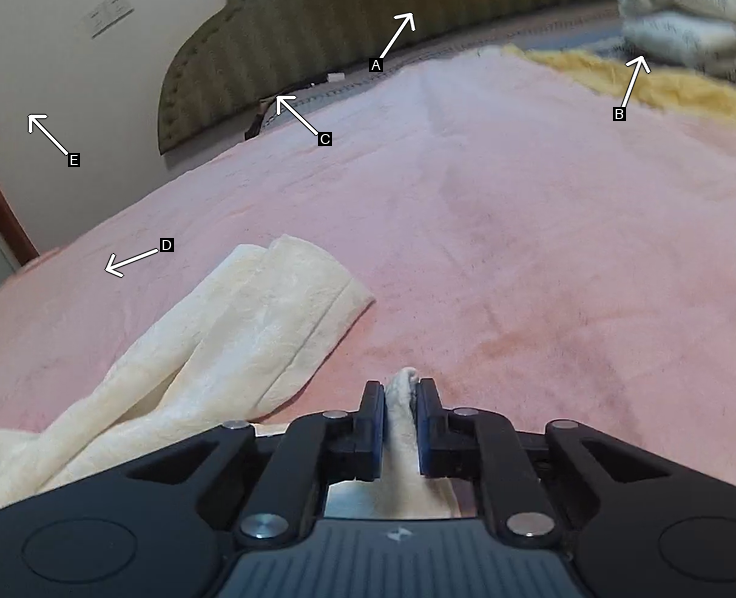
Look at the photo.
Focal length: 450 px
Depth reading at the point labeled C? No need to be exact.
115 cm
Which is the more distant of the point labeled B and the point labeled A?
the point labeled A
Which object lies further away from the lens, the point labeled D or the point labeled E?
the point labeled E
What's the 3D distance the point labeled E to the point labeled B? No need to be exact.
173 cm
